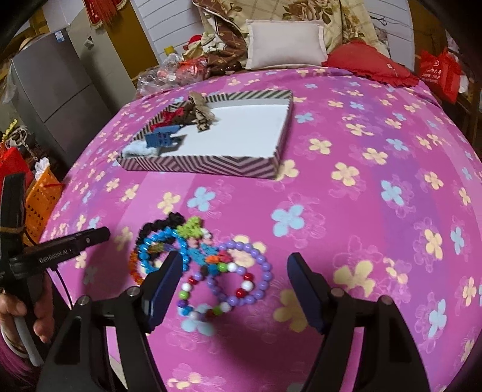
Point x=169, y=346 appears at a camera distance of 139 mm.
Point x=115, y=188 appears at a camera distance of 332 mm.
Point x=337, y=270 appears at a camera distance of 144 mm.
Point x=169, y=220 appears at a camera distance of 221 mm.
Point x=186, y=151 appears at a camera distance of 323 mm.
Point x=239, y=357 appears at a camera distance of 122 mm.
